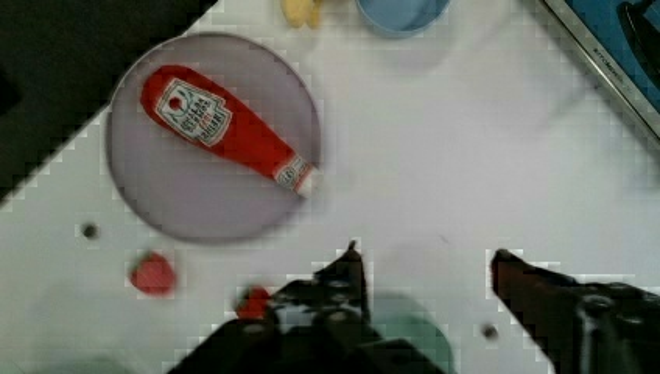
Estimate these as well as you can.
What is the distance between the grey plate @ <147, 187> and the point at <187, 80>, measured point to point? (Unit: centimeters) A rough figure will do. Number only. 14
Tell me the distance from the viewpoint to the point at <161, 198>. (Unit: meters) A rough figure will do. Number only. 0.59
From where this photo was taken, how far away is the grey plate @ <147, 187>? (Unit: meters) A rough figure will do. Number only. 0.59
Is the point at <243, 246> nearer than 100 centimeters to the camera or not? Yep
